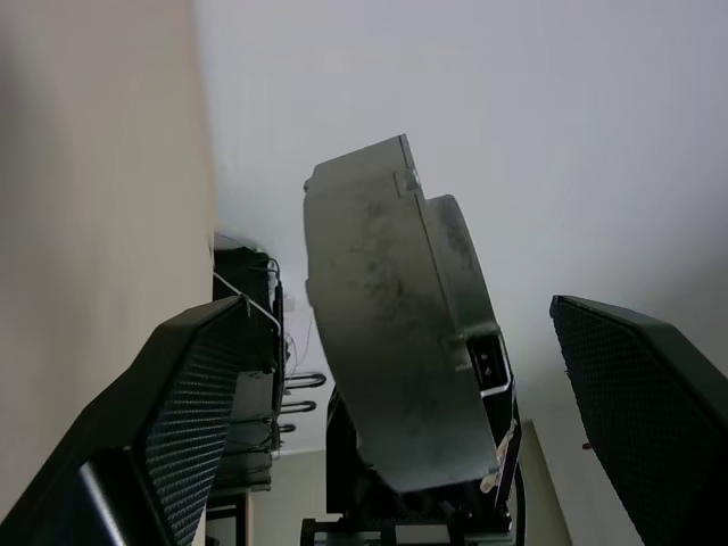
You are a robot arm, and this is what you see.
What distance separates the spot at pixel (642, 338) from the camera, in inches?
Roughly 2.8 in.
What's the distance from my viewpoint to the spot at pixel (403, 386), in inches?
Roughly 3.3 in.
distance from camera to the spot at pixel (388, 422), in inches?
Roughly 3.4 in.
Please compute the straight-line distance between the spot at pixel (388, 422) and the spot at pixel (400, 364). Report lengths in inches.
Roughly 0.5 in.
